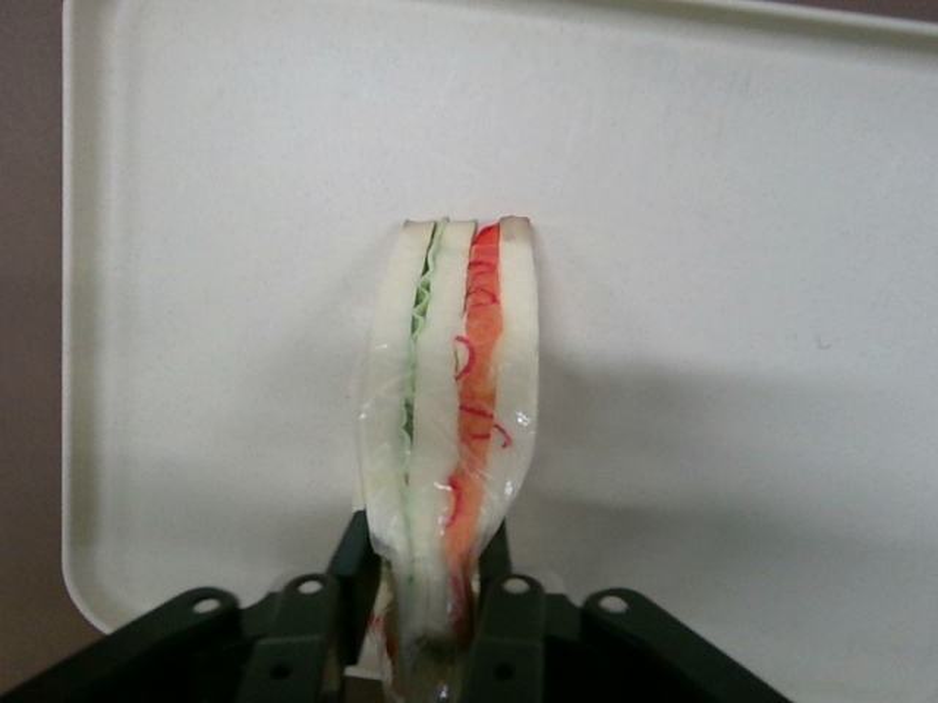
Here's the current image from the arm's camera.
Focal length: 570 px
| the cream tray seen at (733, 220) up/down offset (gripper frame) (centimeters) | 9.4 up |
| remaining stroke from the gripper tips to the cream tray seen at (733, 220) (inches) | 2.2 |
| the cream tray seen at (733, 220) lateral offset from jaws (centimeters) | 10.6 to the right |
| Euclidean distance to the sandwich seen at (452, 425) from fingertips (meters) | 0.042 |
